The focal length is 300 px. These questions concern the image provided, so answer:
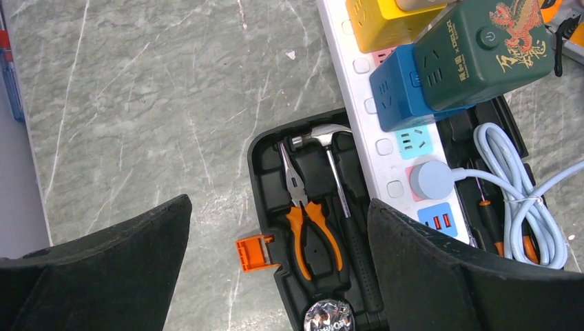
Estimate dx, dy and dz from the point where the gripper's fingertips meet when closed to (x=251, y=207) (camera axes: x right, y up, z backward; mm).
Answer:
(-41, -30, -197)

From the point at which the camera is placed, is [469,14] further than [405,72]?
No

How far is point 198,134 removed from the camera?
35.3 cm

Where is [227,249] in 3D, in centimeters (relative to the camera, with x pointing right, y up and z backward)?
(-7.3, -9.4, -34.1)

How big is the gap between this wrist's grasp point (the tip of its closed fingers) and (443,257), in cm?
8.6

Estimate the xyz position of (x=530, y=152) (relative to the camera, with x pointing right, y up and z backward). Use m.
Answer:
(0.292, 0.019, -0.359)

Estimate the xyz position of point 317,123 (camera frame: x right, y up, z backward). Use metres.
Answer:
(0.029, 0.048, -0.330)

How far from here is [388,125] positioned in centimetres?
27.4

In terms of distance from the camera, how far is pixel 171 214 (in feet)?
0.401

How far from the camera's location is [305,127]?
32.8 cm

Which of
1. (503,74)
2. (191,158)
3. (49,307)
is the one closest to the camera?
(49,307)

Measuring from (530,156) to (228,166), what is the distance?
0.366 meters

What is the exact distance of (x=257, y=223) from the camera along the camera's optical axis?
1.130 feet

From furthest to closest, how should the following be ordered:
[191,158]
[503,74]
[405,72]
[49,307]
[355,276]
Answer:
[191,158], [355,276], [405,72], [503,74], [49,307]

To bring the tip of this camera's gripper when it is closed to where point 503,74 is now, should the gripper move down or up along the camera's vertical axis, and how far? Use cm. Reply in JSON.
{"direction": "up", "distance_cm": 7.2}

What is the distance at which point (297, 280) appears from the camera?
0.314 metres

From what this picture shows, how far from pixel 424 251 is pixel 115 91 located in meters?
0.387

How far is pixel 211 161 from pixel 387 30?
230 mm

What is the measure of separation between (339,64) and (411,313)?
257 millimetres

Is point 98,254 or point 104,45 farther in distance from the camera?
point 104,45

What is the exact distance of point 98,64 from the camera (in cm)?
35.8

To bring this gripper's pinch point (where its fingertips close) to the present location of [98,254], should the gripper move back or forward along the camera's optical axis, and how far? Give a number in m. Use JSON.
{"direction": "back", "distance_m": 0.073}

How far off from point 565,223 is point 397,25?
0.319 metres

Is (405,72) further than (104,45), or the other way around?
(104,45)

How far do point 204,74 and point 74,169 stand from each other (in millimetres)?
189

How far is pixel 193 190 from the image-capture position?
1.137ft

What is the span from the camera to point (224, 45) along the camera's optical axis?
0.364 metres
